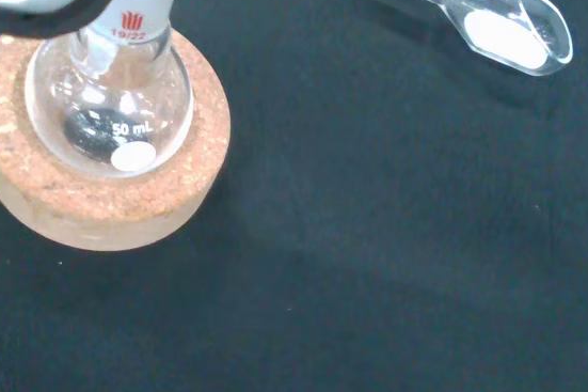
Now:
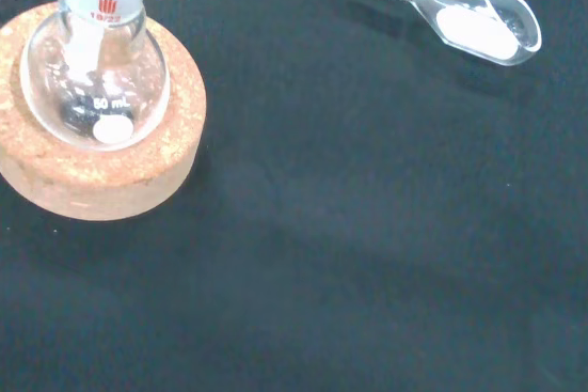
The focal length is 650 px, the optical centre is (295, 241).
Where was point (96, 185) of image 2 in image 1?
[112, 220]
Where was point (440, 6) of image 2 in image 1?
[468, 10]
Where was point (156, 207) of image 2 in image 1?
[170, 235]
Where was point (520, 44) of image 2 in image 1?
[550, 53]
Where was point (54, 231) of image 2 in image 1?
[60, 263]
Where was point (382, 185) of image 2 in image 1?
[408, 207]
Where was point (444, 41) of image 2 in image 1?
[471, 47]
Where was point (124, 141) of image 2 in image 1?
[142, 168]
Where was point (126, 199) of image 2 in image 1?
[141, 231]
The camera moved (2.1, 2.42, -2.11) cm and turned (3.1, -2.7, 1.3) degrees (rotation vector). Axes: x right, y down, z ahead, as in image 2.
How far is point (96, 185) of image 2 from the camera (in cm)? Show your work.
Match in image 1: (112, 220)
Lens distortion: small
Without the rotation = (112, 220) rotated by (-3.1, 2.7, -1.3) degrees = (145, 259)
Disparity in y = 259 - 185 = 74 px
Pixels from centre = 259 - 241 = 18 px
Depth = (focal length × move down - pixels from centre × move ahead) / disparity = (650 × 2.42 - 18 × (-2.11)) / 74 = (1573 - (-37.98)) / 74 = 1610.98 / 74 = 21.8 cm
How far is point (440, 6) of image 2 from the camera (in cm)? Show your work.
Match in image 1: (468, 10)
Lens distortion: small
Without the rotation = (468, 10) rotated by (-3.1, 2.7, -1.3) degrees = (493, 42)
Disparity in x = 493 - 440 = 53 px
Pixels from centre = 493 - 295 = 198 px
Depth = (focal length × move right - pixels from centre × move ahead) / disparity = (650 × 2.1 - 198 × (-2.11)) / 53 = (1365 - (-417.78)) / 53 = 1782.78 / 53 = 33.6 cm
